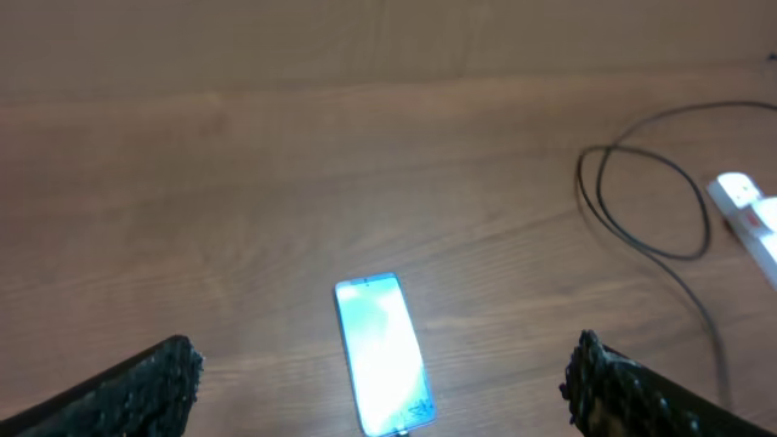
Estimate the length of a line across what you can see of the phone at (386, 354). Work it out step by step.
True span ≈ 7.7 cm
Edges: (348, 363), (419, 347)
Span in the image = √((419 - 348)² + (363 - 347)²) = 73 px
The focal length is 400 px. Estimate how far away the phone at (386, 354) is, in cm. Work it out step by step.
Depth = focal length × true span / span in the image = 400 × 7.7 / 73 = 42.2 cm
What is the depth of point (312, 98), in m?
0.58
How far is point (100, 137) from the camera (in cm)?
50.3
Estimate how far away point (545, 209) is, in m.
0.55
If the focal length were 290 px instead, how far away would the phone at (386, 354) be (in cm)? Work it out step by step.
Depth = focal length × true span / span in the image = 290 × 7.7 / 73 = 30.6 cm
